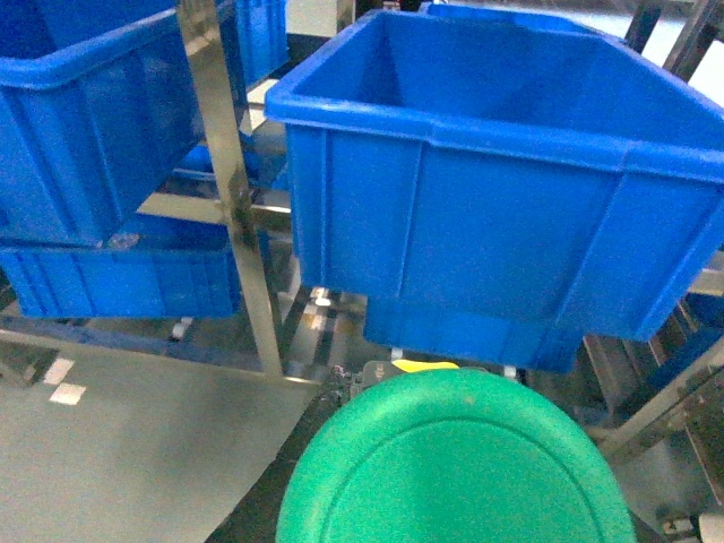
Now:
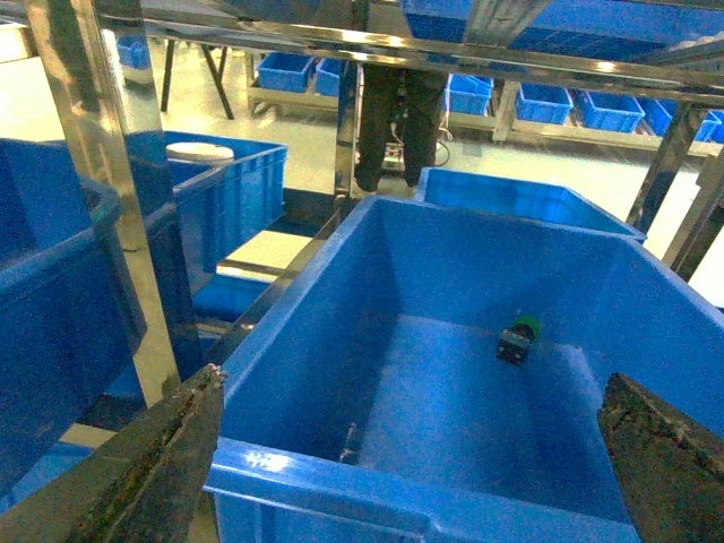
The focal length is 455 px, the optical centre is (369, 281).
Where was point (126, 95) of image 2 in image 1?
out of view
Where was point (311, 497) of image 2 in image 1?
[355, 117]
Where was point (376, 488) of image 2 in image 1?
[397, 112]
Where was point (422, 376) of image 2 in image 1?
hidden
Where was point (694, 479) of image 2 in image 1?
on the gripper
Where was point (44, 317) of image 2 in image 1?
[129, 83]
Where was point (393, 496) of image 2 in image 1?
[407, 114]
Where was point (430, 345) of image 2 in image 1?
hidden
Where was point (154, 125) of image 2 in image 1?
out of view
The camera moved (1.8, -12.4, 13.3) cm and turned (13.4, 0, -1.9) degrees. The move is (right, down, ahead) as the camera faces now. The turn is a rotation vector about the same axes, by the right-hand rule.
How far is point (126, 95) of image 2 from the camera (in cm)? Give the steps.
In image 1: out of view, so can't triangulate
Estimated depth ≈ 24.2 cm
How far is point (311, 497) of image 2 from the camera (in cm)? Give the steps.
In image 1: (355, 117)
Lens distortion: small
With the camera's turn undone = (355, 117) rotated by (-13.4, 0, 1.9) degrees = (359, 229)
Disparity in y = 229 - 497 = -268 px
Pixels from centre = 229 - 281 = -52 px
Depth = (focal length × move down - pixels from centre × move ahead) / disparity = (455 × (-12.4) - (-52) × 13.3) / (-268) = (-5642 - (-691.6)) / (-268) = -4950.4 / (-268) = 18.5 cm
